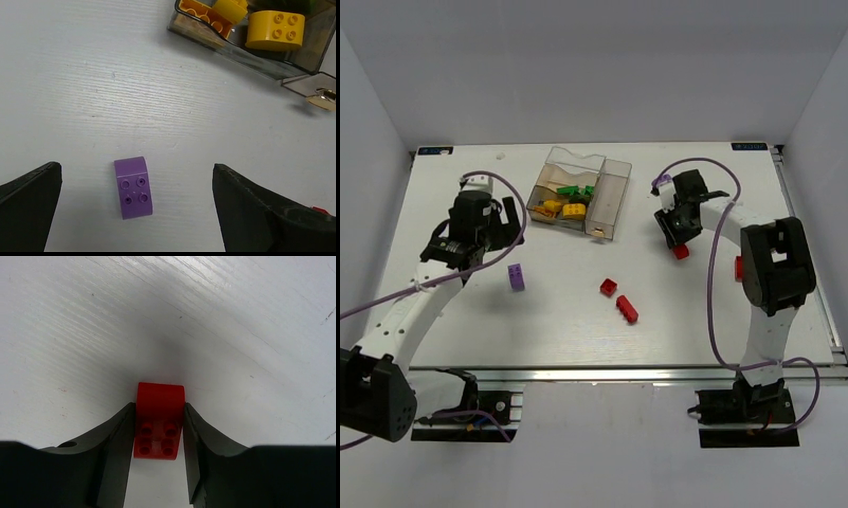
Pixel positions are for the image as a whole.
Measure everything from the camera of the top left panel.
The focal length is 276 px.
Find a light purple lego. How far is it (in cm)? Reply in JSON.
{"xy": [133, 196], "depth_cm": 27.3}
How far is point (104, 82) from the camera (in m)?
0.311
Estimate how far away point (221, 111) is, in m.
0.329
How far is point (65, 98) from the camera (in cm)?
30.4
